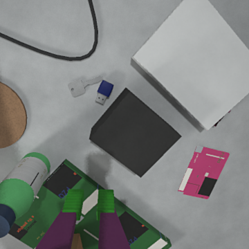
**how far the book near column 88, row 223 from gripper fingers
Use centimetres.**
About 22.3 centimetres from the book near column 88, row 223.

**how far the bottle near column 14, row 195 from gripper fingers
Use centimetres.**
About 12.4 centimetres from the bottle near column 14, row 195.

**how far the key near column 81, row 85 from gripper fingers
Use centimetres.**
About 16.6 centimetres from the key near column 81, row 85.

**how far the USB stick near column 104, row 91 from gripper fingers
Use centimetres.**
About 15.6 centimetres from the USB stick near column 104, row 91.

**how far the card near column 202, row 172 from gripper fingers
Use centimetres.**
About 24.1 centimetres from the card near column 202, row 172.

